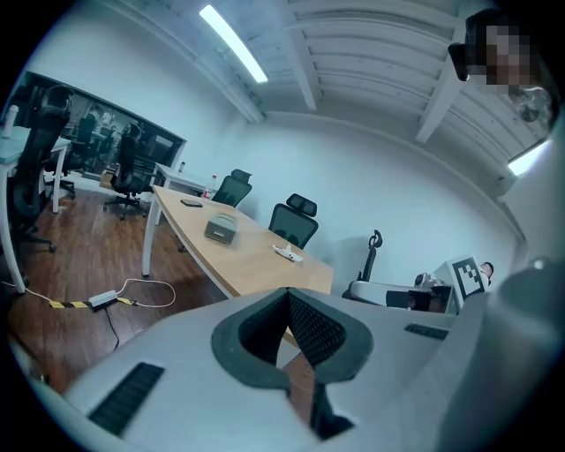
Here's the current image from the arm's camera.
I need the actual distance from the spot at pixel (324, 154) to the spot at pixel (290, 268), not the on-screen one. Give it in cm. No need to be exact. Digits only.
188

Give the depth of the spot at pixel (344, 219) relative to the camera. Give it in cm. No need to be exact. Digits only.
170

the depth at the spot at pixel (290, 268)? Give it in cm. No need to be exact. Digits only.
62

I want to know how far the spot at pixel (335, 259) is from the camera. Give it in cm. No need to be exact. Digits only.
170

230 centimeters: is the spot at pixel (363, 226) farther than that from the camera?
no

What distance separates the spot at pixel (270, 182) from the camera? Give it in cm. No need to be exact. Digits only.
216

